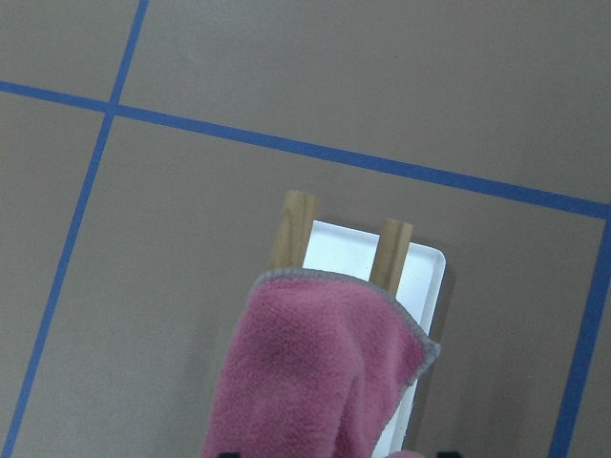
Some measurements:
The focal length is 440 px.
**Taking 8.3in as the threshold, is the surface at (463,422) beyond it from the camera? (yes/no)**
yes

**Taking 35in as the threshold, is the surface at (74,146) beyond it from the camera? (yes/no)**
no

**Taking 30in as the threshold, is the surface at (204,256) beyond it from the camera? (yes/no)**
no

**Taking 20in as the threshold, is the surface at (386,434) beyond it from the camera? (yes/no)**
no

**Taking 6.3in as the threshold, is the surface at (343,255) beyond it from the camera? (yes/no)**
yes

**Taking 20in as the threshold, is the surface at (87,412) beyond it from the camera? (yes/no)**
no

